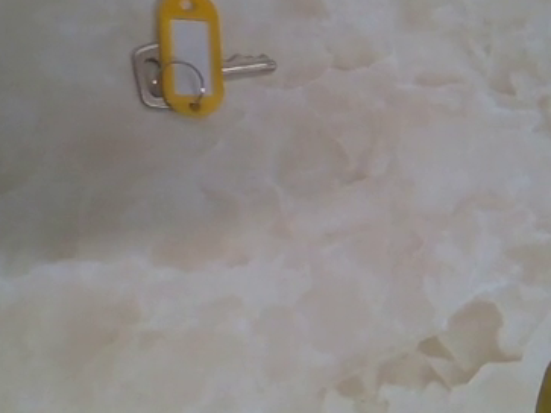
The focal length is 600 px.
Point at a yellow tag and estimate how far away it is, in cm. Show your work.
Location: (188, 23)
Opposite edges: (159, 55), (220, 51)
Span in the image = √((220 − 159)² + (55 − 51)²) = 61 px
Real span ≈ 2.2 cm
Depth = focal length × real span ÷ span in the image = 600 × 2.2 ÷ 61 = 21.6 cm
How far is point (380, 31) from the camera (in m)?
0.24
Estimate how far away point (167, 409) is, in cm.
19.1
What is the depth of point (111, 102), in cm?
20.6
